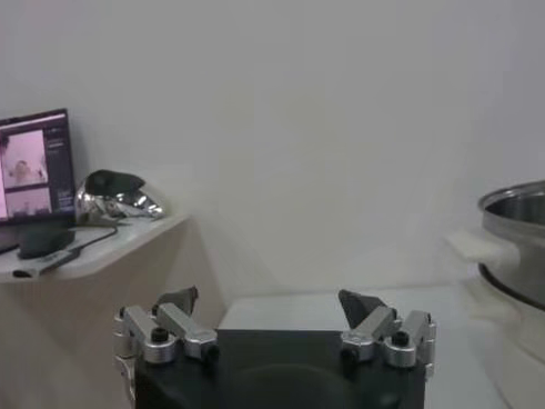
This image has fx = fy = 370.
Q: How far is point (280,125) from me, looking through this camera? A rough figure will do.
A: 74 centimeters
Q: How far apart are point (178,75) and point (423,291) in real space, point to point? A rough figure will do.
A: 65 centimeters
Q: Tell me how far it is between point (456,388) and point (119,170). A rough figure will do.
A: 74 centimeters
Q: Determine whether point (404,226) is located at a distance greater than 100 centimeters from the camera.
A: No
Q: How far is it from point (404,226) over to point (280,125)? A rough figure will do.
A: 32 centimeters
